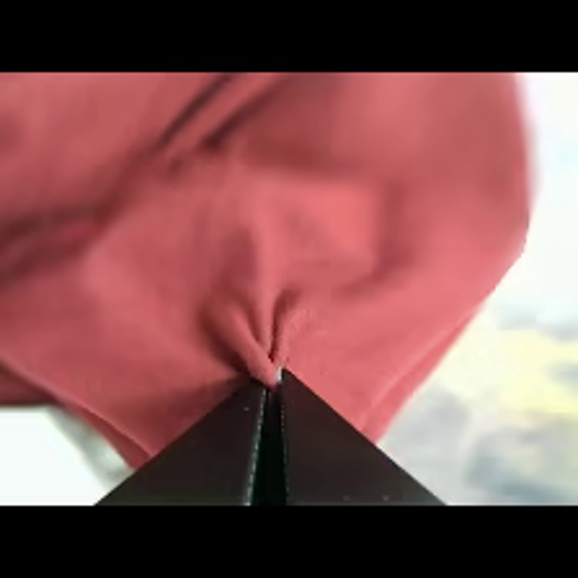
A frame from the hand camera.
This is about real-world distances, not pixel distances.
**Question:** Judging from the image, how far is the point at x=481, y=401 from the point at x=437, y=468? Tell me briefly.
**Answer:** Just about 3.9 centimeters.

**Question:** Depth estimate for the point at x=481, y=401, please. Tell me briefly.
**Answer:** Somewhere near 30.4 centimeters.

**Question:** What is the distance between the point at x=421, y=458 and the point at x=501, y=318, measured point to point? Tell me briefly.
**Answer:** Approximately 7.9 centimeters.

